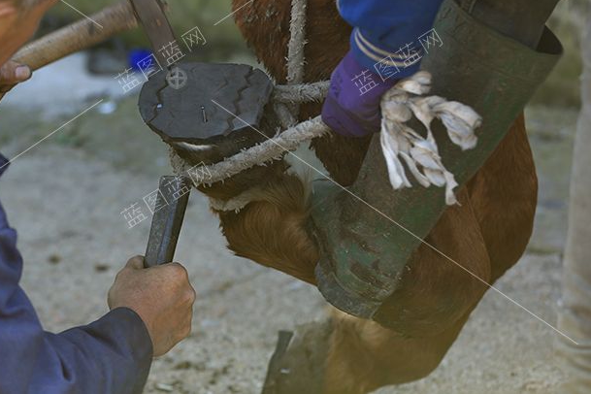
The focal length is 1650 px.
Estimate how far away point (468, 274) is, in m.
1.792
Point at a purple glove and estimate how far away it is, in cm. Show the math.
Location: (355, 99)
Edges: (351, 136), (353, 55)
Size in pixels = √((353 − 351)² + (136 − 55)²) = 81 px
Physical size ≈ 7.8 cm
Distance = focal length × physical size / size in pixels = 1650 × 7.8 / 81 = 158.9 cm
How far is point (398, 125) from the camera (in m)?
1.564
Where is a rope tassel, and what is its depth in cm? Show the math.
Location: (418, 144)
Edges: (414, 74), (447, 204)
Size in pixels = √((447 − 414)² + (204 − 74)²) = 134 px
Physical size ≈ 12.6 cm
Distance = focal length × physical size / size in pixels = 1650 × 12.6 / 134 = 155.1 cm
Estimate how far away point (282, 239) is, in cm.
182.5
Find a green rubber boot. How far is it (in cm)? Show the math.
Location: (418, 209)
Edges: (326, 298), (546, 29)
Size in pixels = √((546 − 326)² + (298 − 29)²) = 348 px
Physical size ≈ 35.6 cm
Distance = focal length × physical size / size in pixels = 1650 × 35.6 / 348 = 168.8 cm
